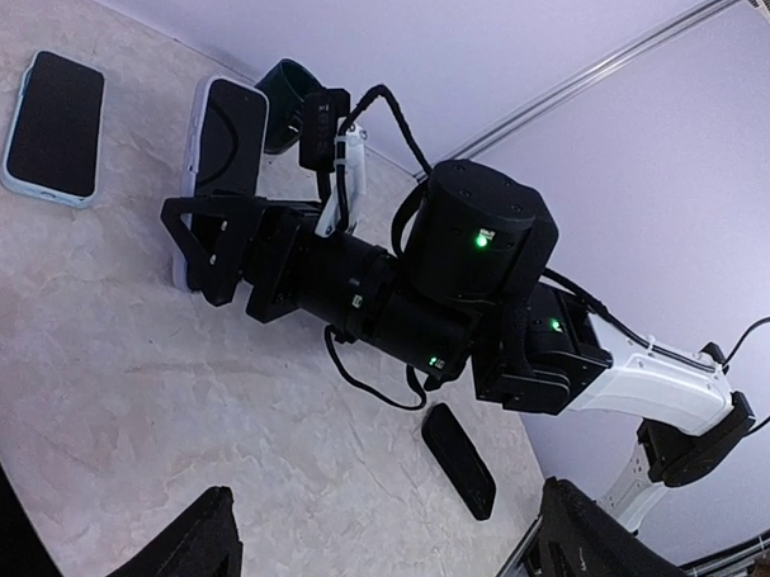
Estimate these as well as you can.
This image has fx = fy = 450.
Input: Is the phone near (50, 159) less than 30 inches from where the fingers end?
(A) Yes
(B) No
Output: A
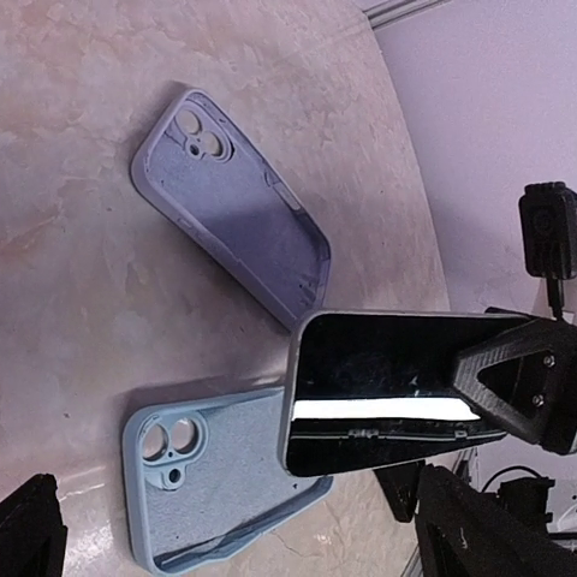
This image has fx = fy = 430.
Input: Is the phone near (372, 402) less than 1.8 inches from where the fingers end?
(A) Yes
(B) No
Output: B
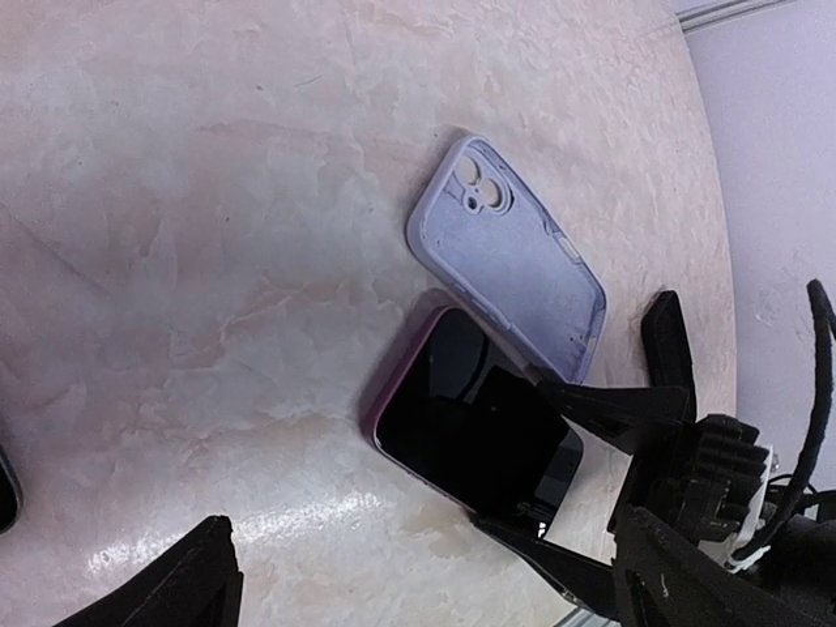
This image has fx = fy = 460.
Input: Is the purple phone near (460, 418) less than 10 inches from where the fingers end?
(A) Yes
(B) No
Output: A
